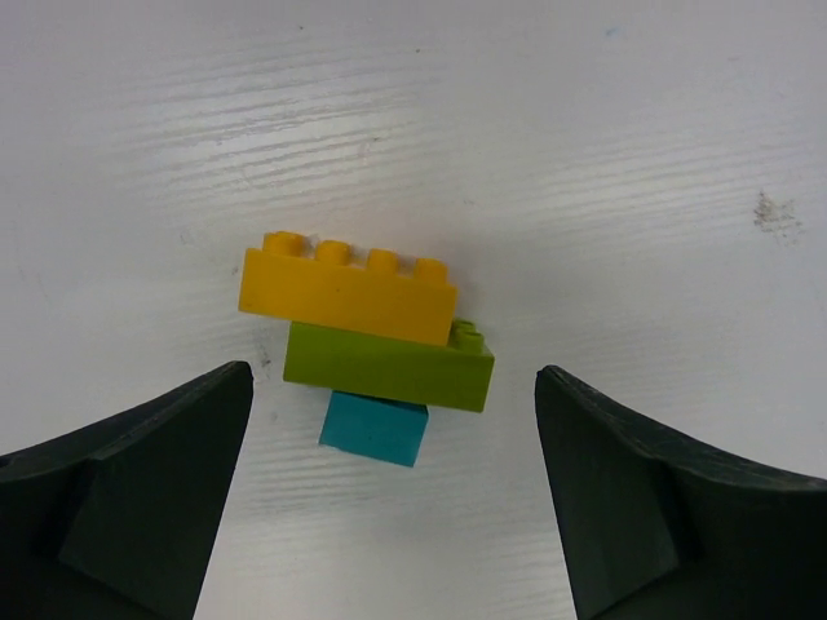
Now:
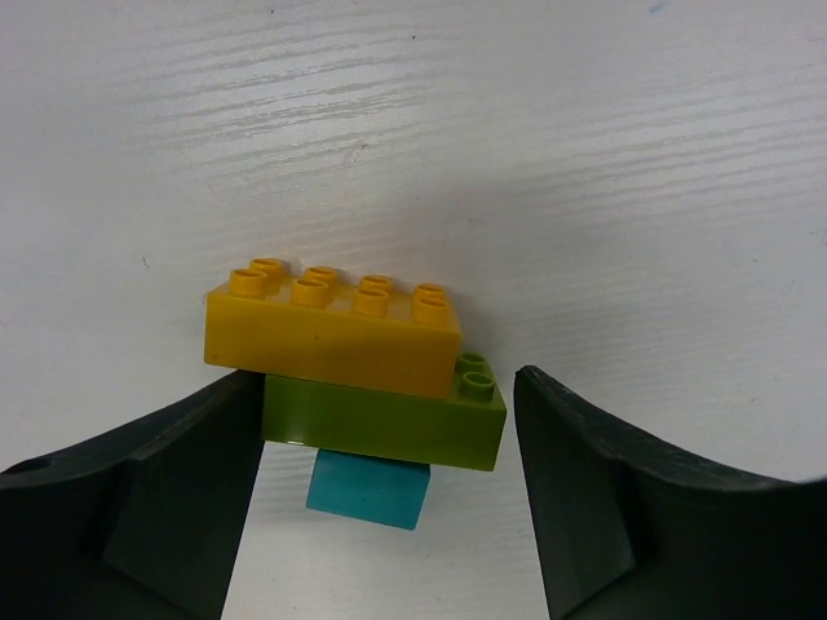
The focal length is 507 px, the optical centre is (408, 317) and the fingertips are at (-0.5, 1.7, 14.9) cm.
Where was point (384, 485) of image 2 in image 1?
[388, 424]
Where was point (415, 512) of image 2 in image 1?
[414, 449]
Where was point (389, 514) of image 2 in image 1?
[391, 451]
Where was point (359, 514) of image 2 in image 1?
[366, 451]
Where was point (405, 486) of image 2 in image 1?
[406, 425]
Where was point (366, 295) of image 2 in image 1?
[378, 256]
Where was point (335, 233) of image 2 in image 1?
[350, 212]
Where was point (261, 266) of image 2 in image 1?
[288, 234]
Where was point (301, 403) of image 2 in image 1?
[320, 348]
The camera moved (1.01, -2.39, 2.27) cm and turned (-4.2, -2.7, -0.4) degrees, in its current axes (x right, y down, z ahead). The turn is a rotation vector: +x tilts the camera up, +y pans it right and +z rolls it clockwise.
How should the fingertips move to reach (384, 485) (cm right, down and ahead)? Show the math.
Match in image 1: (388, 424)
Lens distortion: small
Without the rotation = (388, 424) rotated by (4.2, 2.7, 0.4) degrees = (411, 386)
Disparity in y = 386 - 485 = -99 px
Pixels from centre = 386 - 317 = 69 px
Depth = (focal length * move down - pixels from centre * move ahead) / disparity = (507 * (-2.39) - 69 * 2.27) / (-99) = (-1211.73 - 156.63) / (-99) = -1368.36 / (-99) = 13.8 cm
Right of the camera = (x - centre x) * depth / focal length = (384 - 408) * 13.8 / 507 = -0.7 cm
Down from the camera = (y - centre y) * depth / focal length = (485 - 317) * 13.8 / 507 = 4.6 cm
Offset = (right, down, depth) - fingertips = (-0.7, 4.6, 13.8) - (-0.5, 1.7, 14.9) = (-0.2, 2.9, -1.1) cm
Is that point where the fingertips would close? maybe
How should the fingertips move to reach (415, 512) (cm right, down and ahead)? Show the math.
Match in image 1: (414, 449)
Lens distortion: small
Without the rotation = (414, 449) rotated by (4.2, 2.7, 0.4) degrees = (437, 410)
Disparity in y = 410 - 512 = -102 px
Pixels from centre = 410 - 317 = 93 px
Depth = (focal length * move down - pixels from centre * move ahead) / disparity = (507 * (-2.39) - 93 * 2.27) / (-102) = (-1211.73 - 211.11) / (-102) = -1422.84 / (-102) = 13.9 cm
Right of the camera = (x - centre x) * depth / focal length = (415 - 408) * 13.9 / 507 = 0.2 cm
Down from the camera = (y - centre y) * depth / focal length = (512 - 317) * 13.9 / 507 = 5.3 cm
Offset = (right, down, depth) - fingertips = (0.2, 5.3, 13.9) - (-0.5, 1.7, 14.9) = (0.7, 3.6, -1.0) cm
Is that point where the fingertips would close? maybe
